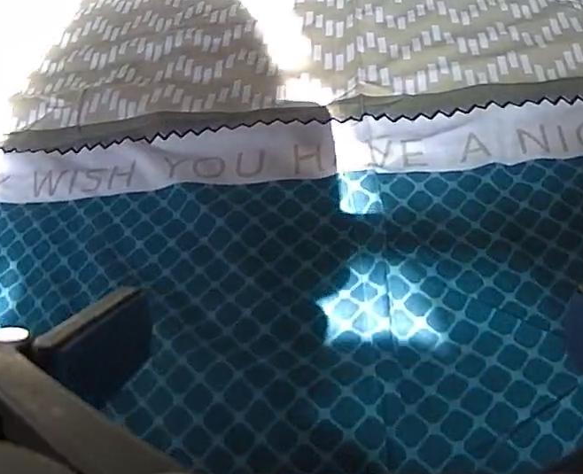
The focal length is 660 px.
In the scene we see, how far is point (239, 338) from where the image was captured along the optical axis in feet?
0.862

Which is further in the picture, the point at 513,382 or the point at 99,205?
the point at 99,205

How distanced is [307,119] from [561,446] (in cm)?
20.8

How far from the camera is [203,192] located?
317 mm

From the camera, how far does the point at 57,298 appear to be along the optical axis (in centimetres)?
29.2

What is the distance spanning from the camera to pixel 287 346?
25.7cm

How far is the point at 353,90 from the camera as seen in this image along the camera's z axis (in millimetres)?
351

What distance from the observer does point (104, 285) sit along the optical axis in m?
0.291

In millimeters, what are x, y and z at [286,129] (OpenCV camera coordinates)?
(-3, -55, 338)

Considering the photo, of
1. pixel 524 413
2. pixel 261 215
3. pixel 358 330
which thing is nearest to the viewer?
pixel 524 413

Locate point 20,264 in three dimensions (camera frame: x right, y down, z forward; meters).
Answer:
(-0.134, 0.017, 0.309)

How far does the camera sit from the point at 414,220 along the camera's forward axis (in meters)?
0.289

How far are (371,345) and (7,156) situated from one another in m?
0.245

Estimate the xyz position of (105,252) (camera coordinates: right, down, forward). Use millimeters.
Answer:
(-88, 9, 304)

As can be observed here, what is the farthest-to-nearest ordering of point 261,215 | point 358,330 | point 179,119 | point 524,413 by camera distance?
point 179,119 > point 261,215 > point 358,330 > point 524,413

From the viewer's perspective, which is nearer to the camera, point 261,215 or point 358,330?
point 358,330

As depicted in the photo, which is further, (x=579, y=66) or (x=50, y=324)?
(x=579, y=66)

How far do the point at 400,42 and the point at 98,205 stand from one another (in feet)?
0.641

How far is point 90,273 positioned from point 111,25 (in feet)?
0.721

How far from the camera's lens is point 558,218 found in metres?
0.271

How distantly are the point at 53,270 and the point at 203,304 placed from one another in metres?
0.082

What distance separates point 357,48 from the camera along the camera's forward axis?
37.5 centimetres

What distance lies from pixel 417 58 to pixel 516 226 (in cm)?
13.3
